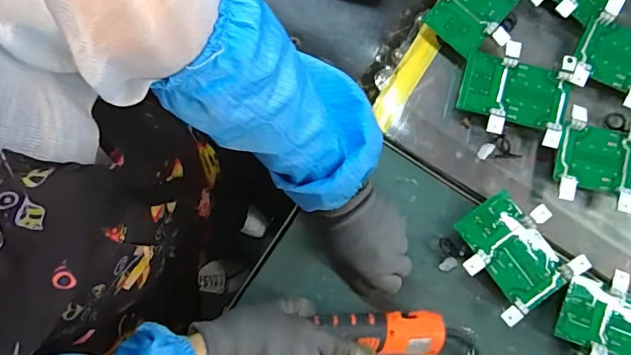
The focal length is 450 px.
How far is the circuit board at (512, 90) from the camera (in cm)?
51.5
